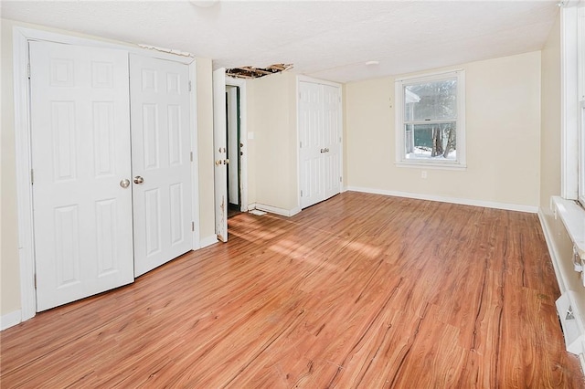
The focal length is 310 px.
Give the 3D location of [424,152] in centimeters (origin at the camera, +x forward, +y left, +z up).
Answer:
(561, -235, 74)

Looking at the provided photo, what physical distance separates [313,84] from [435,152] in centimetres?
243

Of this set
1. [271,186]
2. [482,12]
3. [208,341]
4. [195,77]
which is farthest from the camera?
[271,186]

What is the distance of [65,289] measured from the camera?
2389mm

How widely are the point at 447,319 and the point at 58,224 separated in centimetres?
283

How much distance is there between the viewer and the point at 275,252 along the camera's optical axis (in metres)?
3.36

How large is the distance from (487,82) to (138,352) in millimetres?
5455

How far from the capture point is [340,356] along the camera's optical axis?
1.76 meters

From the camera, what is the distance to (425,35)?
3.10 meters

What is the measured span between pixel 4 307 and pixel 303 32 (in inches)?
122

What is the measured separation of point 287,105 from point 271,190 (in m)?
1.38

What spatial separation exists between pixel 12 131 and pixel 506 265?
406 centimetres

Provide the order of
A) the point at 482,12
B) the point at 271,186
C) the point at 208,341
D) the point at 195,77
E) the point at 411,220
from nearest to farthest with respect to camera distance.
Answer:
the point at 208,341
the point at 482,12
the point at 195,77
the point at 411,220
the point at 271,186

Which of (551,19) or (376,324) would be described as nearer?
(376,324)

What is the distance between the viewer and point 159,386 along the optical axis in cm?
156

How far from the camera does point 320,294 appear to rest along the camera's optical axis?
246 cm

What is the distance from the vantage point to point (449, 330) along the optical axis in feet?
6.42

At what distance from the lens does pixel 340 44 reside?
3287 mm

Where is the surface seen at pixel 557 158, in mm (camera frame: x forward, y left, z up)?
(2855, -2401, 328)

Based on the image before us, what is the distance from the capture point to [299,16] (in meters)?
2.45

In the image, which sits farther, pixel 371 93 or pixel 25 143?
pixel 371 93

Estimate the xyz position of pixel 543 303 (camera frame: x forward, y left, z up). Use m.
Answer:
(2.22, -1.77, -0.77)

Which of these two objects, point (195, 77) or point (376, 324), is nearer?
point (376, 324)
